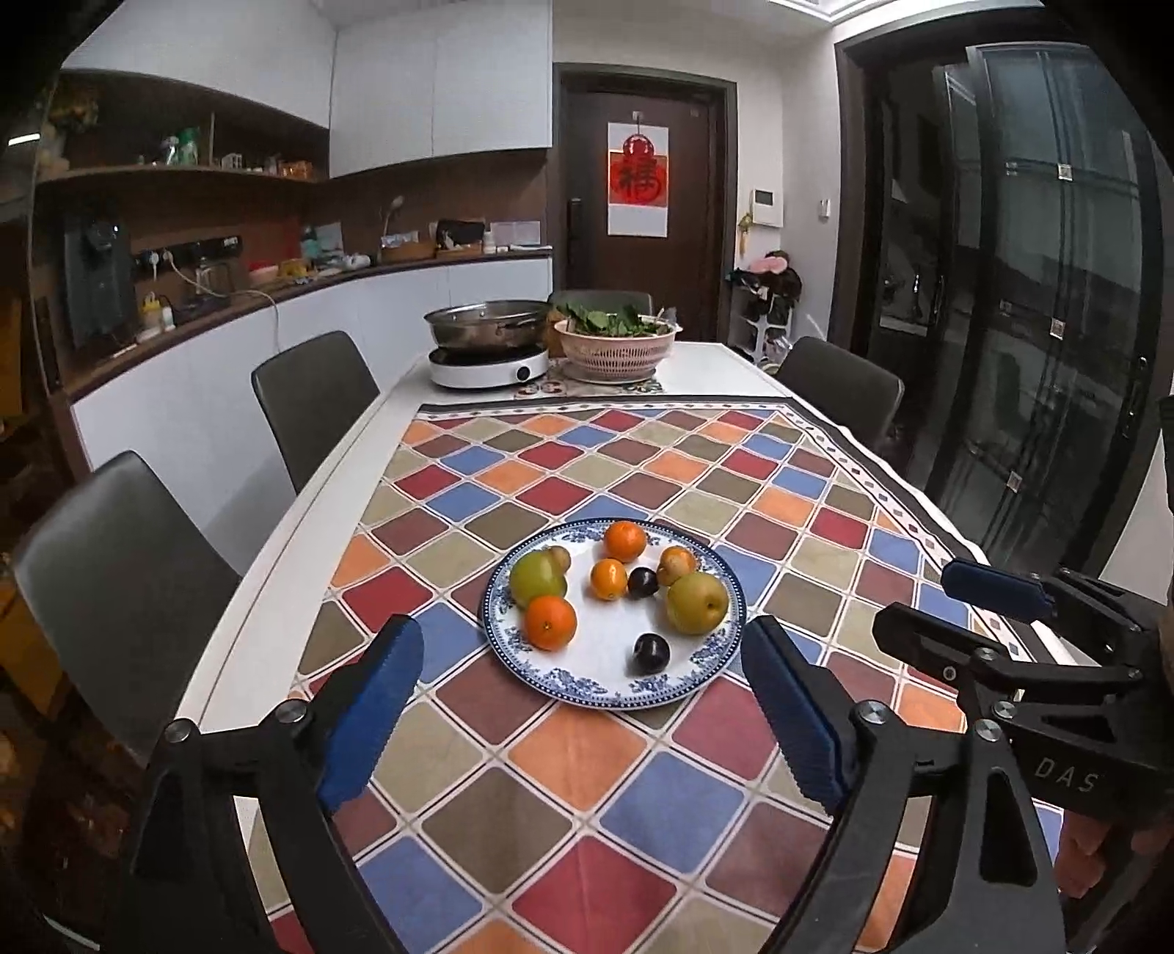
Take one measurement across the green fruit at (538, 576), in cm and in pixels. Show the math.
True size ≈ 4.1 cm
Edges: (509, 586), (558, 570)
Size in pixels = sqrt((558 - 509)^2 + (586 - 570)^2) = 52 px
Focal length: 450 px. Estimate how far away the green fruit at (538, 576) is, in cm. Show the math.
Depth = focal length * true size / size in pixels = 450 * 4.1 / 52 = 35.5 cm
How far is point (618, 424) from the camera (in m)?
0.702
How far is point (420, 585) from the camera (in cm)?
39.4
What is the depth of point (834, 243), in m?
1.545
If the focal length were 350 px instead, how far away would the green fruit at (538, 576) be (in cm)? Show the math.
Depth = focal length * true size / size in pixels = 350 * 4.1 / 52 = 27.6 cm
